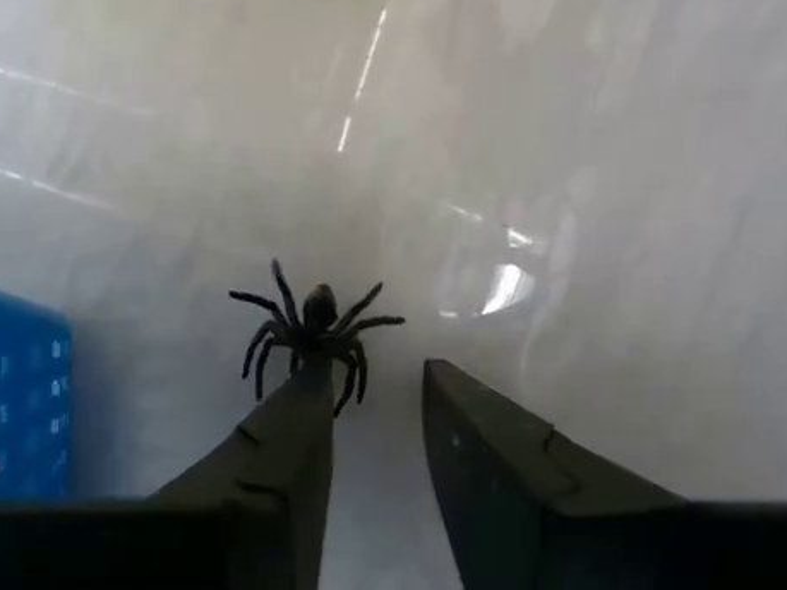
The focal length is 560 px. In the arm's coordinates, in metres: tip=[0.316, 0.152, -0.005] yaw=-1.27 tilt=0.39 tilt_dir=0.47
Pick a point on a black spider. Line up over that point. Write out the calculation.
Black spider: pixel (311, 323)
Where the gripper would land: (380, 383)
Error right in the picture ≈ -0.013 m
Error up in the picture ≈ 0.012 m
Picture right, in the arm's axes = (cos(yaw), sin(yaw)) = (cos(-1.27), sin(-1.27)) = (0.296, -0.955)
Picture up, in the arm's axes = (-sin(yaw), cos(yaw)) = (0.955, 0.296)
Move = error right × picture right + error up × picture up = -0.013 × (0.296, -0.955) + 0.012 × (0.955, 0.296) = (0.008, 0.016) m
Target = tip + move = (0.316, 0.152) + (0.008, 0.016) = (0.324, 0.168) m
Length of the move = √(0.008² + 0.016²) = 0.018 m
Already lined up (within 0.02 m)? 0.018 < 0.02, so yes
